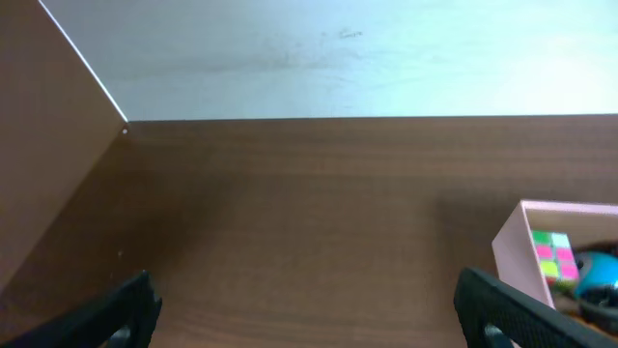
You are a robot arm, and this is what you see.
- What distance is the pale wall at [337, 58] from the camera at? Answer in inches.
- The pale wall at [337, 58] sits about 21.3 in away.
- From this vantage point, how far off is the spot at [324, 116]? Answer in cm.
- Looks like 64.1 cm.
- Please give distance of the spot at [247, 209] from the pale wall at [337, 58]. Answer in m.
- Around 0.299 m, point to point.
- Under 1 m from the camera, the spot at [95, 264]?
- yes
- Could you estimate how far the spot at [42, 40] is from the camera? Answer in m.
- It's roughly 0.537 m from the lens.
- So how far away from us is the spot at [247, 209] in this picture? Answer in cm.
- 52.1 cm.
